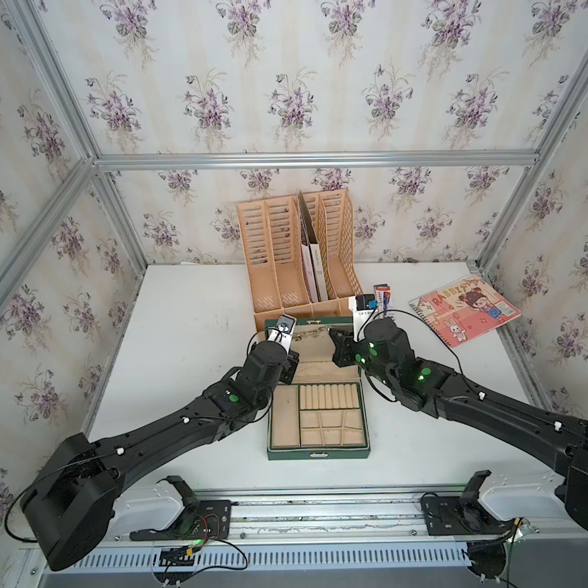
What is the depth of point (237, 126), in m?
0.93
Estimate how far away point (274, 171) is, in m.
1.03
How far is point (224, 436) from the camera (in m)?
0.59
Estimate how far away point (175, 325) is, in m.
1.07
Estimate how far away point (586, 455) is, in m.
0.42
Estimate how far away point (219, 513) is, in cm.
74.6
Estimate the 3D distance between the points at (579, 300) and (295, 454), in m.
0.78
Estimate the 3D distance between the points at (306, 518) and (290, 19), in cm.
106.2
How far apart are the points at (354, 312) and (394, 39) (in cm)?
62.0
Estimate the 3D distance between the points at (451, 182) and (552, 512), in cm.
84.7
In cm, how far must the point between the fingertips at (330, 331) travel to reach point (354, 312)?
10.9
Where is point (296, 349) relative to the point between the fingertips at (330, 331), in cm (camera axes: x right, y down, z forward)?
-7.6, 5.0, 7.3
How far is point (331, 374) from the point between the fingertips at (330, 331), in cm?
16.4
